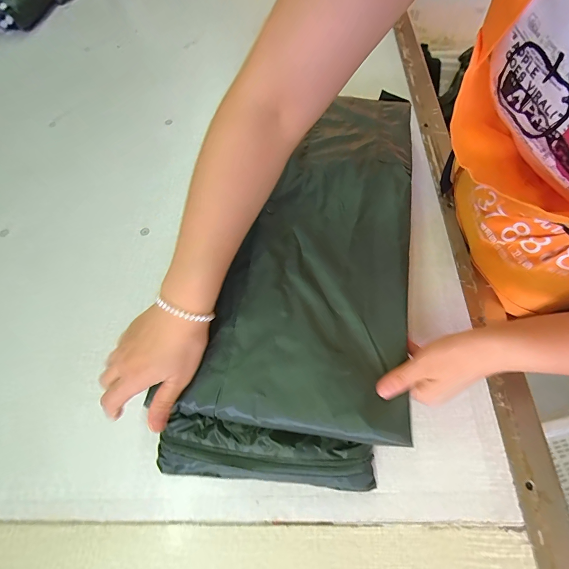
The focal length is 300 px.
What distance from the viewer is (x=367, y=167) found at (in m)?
0.386

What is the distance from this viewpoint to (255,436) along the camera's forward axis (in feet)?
1.002

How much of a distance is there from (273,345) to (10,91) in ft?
3.373

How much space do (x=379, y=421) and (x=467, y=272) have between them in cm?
26.0

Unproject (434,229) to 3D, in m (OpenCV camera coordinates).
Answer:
(0.227, -0.084, 0.459)

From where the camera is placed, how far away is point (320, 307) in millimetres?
327

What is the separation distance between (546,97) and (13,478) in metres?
0.573

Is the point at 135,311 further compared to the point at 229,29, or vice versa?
the point at 229,29

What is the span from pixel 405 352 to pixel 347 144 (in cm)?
28.3

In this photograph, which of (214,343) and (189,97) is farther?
(189,97)

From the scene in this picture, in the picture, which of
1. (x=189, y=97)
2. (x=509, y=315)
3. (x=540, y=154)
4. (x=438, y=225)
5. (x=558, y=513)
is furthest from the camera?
(x=189, y=97)

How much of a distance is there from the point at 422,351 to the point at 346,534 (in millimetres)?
200

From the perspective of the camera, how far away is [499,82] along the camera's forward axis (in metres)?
0.209

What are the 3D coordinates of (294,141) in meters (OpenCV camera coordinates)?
(0.010, -0.134, 0.283)

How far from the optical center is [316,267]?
0.344 meters

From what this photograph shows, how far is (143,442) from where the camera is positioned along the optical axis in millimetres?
340

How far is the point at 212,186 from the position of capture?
25.9 cm

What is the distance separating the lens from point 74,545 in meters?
0.303

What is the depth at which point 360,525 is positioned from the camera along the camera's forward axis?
30.8 cm

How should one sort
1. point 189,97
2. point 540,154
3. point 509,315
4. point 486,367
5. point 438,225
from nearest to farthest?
point 540,154 → point 486,367 → point 509,315 → point 438,225 → point 189,97

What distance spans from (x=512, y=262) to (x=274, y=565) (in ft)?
1.330

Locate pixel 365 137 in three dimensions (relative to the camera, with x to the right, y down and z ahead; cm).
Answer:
(11.3, -20.5, 42.2)

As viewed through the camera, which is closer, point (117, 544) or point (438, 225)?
point (117, 544)
